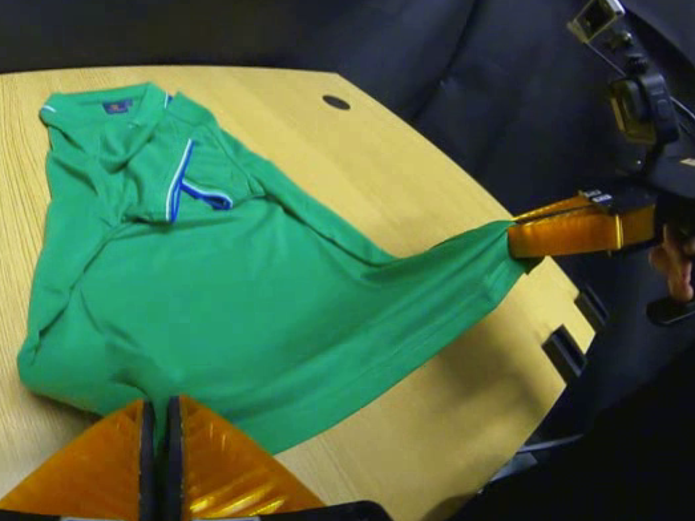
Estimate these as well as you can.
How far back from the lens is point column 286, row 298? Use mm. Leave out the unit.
330
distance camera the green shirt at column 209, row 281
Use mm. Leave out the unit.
307
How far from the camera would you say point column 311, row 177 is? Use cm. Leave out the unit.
47.9
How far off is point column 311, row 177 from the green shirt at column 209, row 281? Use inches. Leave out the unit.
8.7
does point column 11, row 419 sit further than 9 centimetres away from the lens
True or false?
true
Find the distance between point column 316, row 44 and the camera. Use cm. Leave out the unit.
73.6
